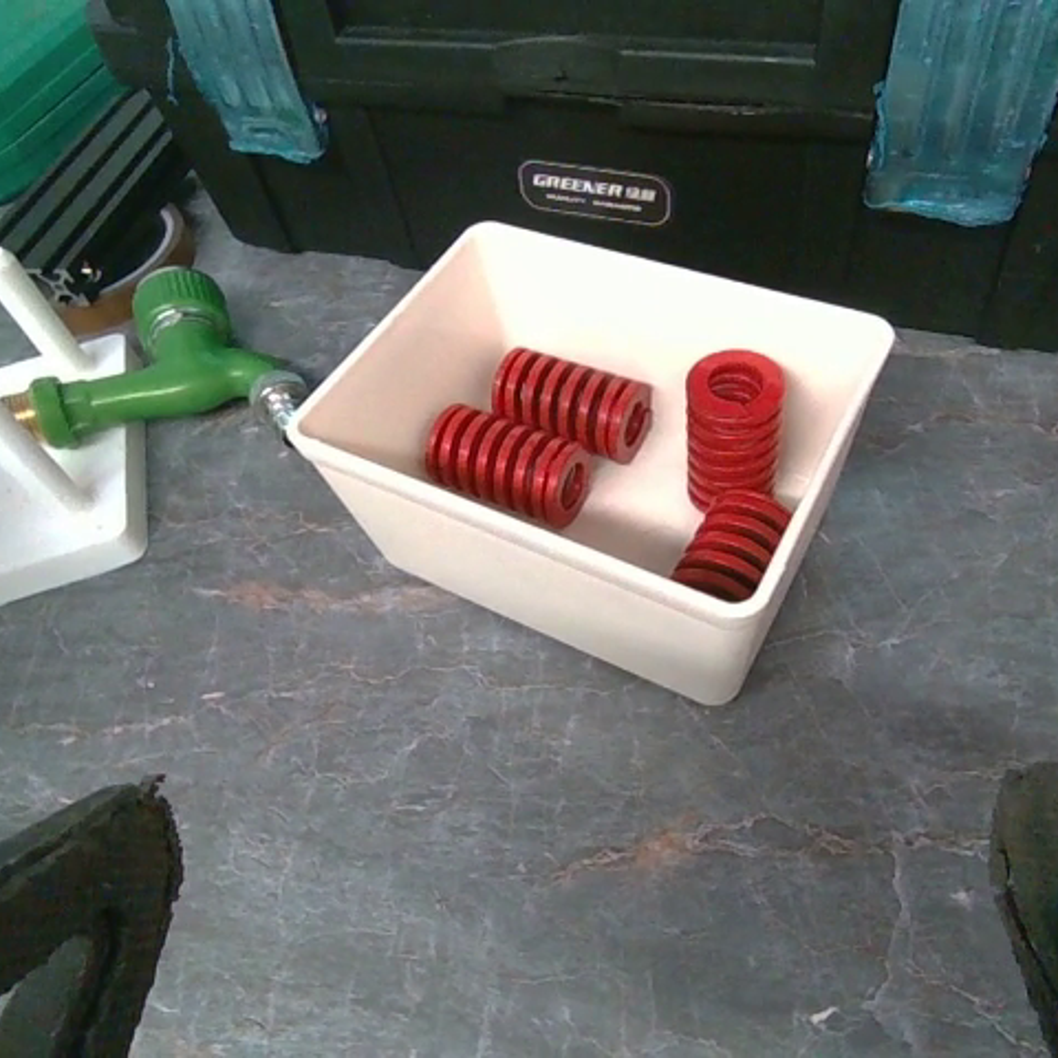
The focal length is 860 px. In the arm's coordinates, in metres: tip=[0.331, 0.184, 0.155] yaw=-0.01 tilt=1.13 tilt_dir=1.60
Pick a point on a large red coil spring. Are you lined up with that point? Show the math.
Large red coil spring: at (530, 472)
Spot straight below the gripper: (619, 1018)
Gap right in the picture: about -0.023 m
Gap up in the picture: about 0.151 m
Picture right, in the arm's axes = (cos(yaw), sin(yaw)) = (cos(-0.01), sin(-0.01)) = (1.000, -0.010)
Picture up, in the arm's axes = (-sin(yaw), cos(yaw)) = (0.010, 1.000)
Move = gap right * picture right + gap up * picture up = -0.023 * (1.000, -0.010) + 0.151 * (0.010, 1.000) = (-0.021, 0.151) m
Target = tip + move = (0.331, 0.184) + (-0.021, 0.151) = (0.310, 0.335) m
Distance to move = sqrt((-0.021)^2 + 0.151^2) = 0.152 m
Lined up (within 0.02 m)? 0.152 >= 0.02, so no
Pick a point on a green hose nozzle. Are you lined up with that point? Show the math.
Green hose nozzle: at (197, 373)
Spot straight below the gripper: (619, 1018)
Gap right in the picture: about -0.158 m
Gap up in the picture: about 0.219 m
Picture right, in the arm's axes = (cos(yaw), sin(yaw)) = (cos(-0.01), sin(-0.01)) = (1.000, -0.010)
Picture up, in the arm's axes = (-sin(yaw), cos(yaw)) = (0.010, 1.000)
Move = gap right * picture right + gap up * picture up = -0.158 * (1.000, -0.010) + 0.219 * (0.010, 1.000) = (-0.156, 0.221) m
Target = tip + move = (0.331, 0.184) + (-0.156, 0.221) = (0.175, 0.405) m
Distance to move = sqrt((-0.156)^2 + 0.221^2) = 0.271 m
Lined up (within 0.02 m)? 0.271 >= 0.02, so no
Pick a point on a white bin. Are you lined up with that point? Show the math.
White bin: at (589, 585)
Spot straight below the gripper: (619, 1018)
Gap right in the picture: about -0.002 m
Gap up in the picture: about 0.089 m
Picture right, in the arm's axes = (cos(yaw), sin(yaw)) = (cos(-0.01), sin(-0.01)) = (1.000, -0.010)
Picture up, in the arm's axes = (-sin(yaw), cos(yaw)) = (0.010, 1.000)
Move = gap right * picture right + gap up * picture up = -0.002 * (1.000, -0.010) + 0.089 * (0.010, 1.000) = (-0.001, 0.089) m
Target = tip + move = (0.331, 0.184) + (-0.001, 0.089) = (0.330, 0.273) m
Distance to move = sqrt((-0.001)^2 + 0.089^2) = 0.089 m
Lined up (within 0.02 m)? 0.089 >= 0.02, so no
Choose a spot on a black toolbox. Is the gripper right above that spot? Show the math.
Black toolbox: at (726, 115)
Spot straight below the gripper: (619, 1018)
Gap right in the picture: about 0.047 m
Gap up in the picture: about 0.236 m
Picture right, in the arm's axes = (cos(yaw), sin(yaw)) = (cos(-0.01), sin(-0.01)) = (1.000, -0.010)
Picture up, in the arm's axes = (-sin(yaw), cos(yaw)) = (0.010, 1.000)
Move = gap right * picture right + gap up * picture up = 0.047 * (1.000, -0.010) + 0.236 * (0.010, 1.000) = (0.049, 0.236) m
Target = tip + move = (0.331, 0.184) + (0.049, 0.236) = (0.380, 0.420) m
Distance to move = sqrt(0.049^2 + 0.236^2) = 0.241 m
Lined up (within 0.02 m)? 0.241 >= 0.02, so no
